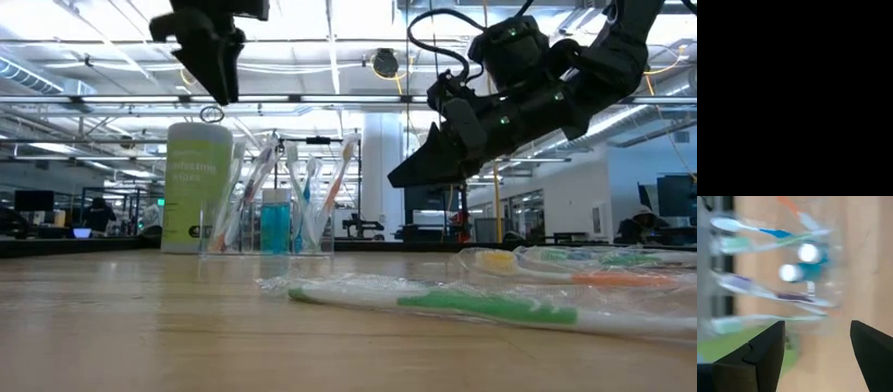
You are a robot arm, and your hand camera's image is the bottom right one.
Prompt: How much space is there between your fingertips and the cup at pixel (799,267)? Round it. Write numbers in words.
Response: Thirteen centimetres.

